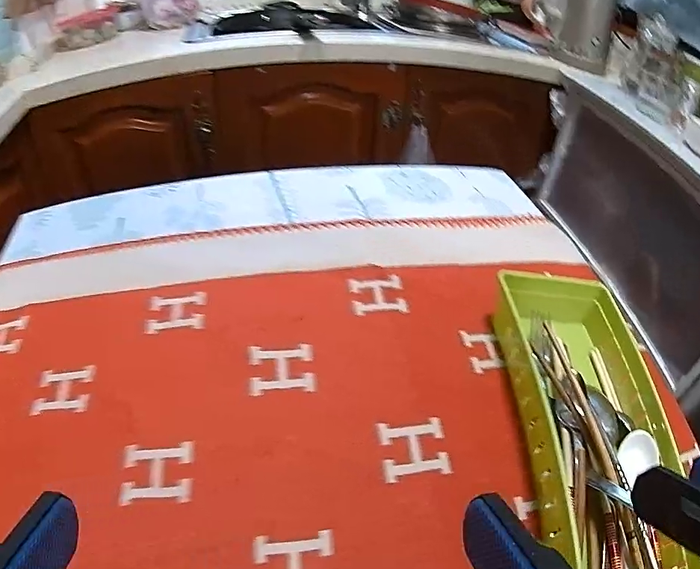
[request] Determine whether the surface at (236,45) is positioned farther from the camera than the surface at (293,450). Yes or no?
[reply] Yes.
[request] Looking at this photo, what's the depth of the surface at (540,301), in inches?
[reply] Roughly 15.5 in.
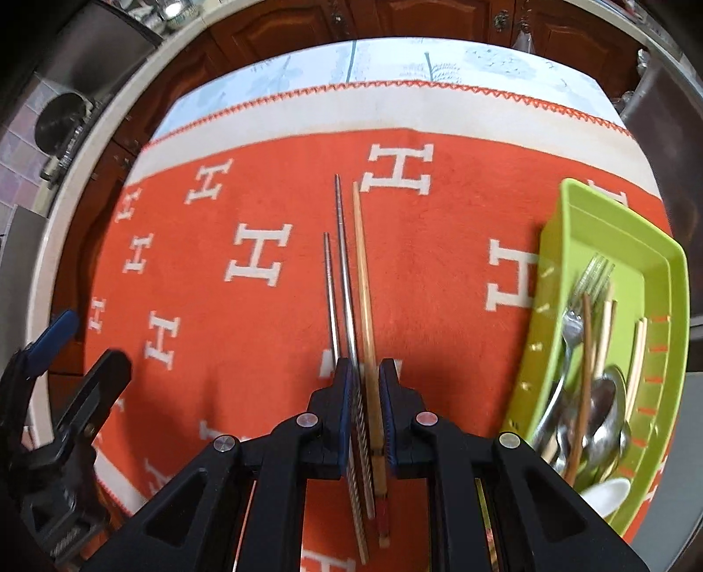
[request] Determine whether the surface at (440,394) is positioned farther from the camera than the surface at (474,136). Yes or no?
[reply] No.
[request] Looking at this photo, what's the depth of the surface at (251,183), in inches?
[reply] Roughly 7.5 in.
